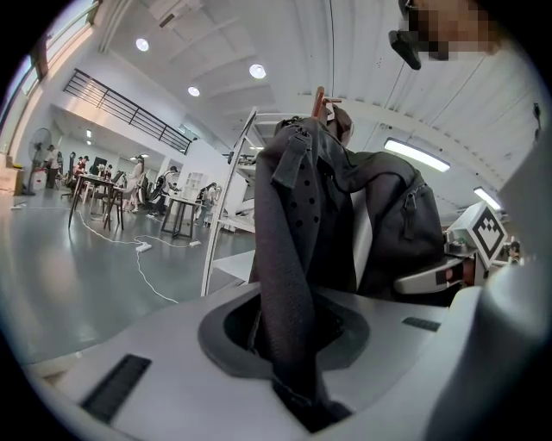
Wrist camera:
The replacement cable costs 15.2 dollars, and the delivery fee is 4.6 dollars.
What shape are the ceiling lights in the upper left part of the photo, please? Round
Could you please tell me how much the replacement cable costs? 15.2 dollars
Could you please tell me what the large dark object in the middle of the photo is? A black backpack
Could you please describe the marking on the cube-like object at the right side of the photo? It has a black and white square pattern, like a fiducial marker.
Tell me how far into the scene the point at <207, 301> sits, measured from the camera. Around 2.6 in.
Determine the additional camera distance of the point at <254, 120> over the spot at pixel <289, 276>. Around 34.6 in.
